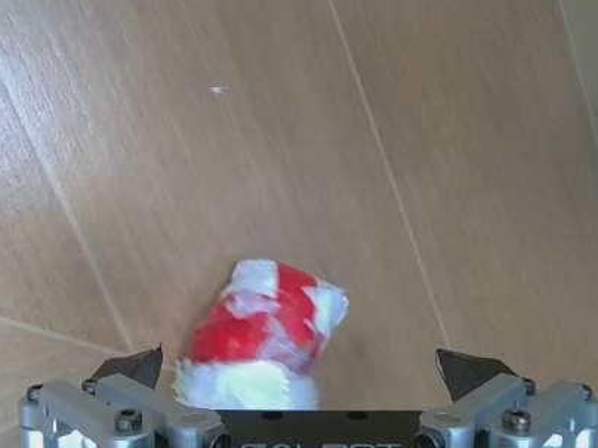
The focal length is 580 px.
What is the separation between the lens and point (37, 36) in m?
0.221

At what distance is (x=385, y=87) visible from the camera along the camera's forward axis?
0.288 metres

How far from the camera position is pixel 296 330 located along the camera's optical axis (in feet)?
0.715

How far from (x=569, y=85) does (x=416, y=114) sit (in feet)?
0.350

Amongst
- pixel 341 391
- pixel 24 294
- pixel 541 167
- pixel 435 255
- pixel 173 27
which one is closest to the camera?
pixel 24 294

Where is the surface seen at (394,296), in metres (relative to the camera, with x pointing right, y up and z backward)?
(0.048, -0.036, -0.292)

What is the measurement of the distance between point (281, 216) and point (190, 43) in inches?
3.39

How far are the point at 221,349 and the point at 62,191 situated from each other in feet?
0.294

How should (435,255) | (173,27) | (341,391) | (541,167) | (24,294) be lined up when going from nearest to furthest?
(24,294), (173,27), (341,391), (435,255), (541,167)

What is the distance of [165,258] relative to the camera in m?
0.244

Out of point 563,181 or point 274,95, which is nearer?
point 274,95

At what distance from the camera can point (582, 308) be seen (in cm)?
34.7

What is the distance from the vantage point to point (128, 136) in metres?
0.237

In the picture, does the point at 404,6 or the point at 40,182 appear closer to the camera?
the point at 40,182

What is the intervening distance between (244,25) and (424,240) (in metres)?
0.138

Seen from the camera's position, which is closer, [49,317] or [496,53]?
[49,317]

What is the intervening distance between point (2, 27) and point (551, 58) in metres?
0.281

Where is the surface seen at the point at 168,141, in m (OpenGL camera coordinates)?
(-0.056, 0.035, -0.244)

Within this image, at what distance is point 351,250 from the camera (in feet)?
0.926

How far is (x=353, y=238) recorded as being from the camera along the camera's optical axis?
0.927 ft

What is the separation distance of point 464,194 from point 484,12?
9.8 centimetres

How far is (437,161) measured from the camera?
0.302 metres

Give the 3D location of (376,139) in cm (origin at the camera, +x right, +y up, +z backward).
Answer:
(3.8, 4.1, -28.7)
